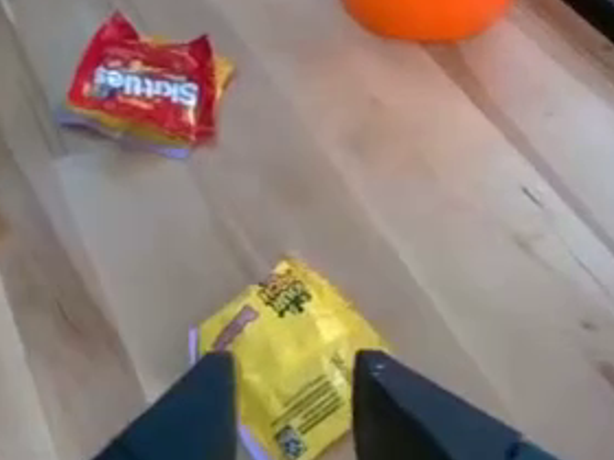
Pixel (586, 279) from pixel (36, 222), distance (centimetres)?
roughly 27.0 centimeters

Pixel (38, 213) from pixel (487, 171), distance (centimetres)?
roughly 23.3 centimeters

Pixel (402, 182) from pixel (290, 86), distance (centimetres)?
roughly 9.2 centimeters

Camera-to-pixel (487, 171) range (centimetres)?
roughly 37.5 centimeters

